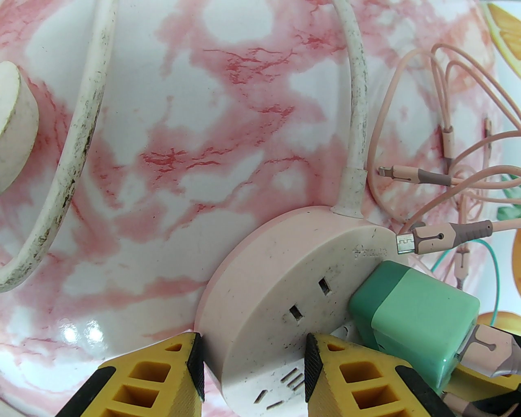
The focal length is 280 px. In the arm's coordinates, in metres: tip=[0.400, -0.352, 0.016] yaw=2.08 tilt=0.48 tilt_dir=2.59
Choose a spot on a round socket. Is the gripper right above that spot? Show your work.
Round socket: pixel (284, 284)
Going straight down, the gripper lands at: (238, 336)
Offset right in the image: about 0.008 m
Offset up in the image: about 0.028 m
Image right, in the arm's axes = (cos(yaw), sin(yaw)) = (cos(2.08), sin(2.08)) = (-0.487, 0.873)
Image up, in the arm's axes = (-sin(yaw), cos(yaw)) = (-0.873, -0.487)
Move = offset right * image right + offset up * image up = 0.008 * (-0.487, 0.873) + 0.028 * (-0.873, -0.487) = (-0.028, -0.007) m
Target = tip + move = (0.400, -0.352) + (-0.028, -0.007) = (0.372, -0.359) m
Length of the move = sqrt((-0.028)^2 + (-0.007)^2) = 0.029 m
Lined up (within 0.02 m)? 0.029 >= 0.02, so no
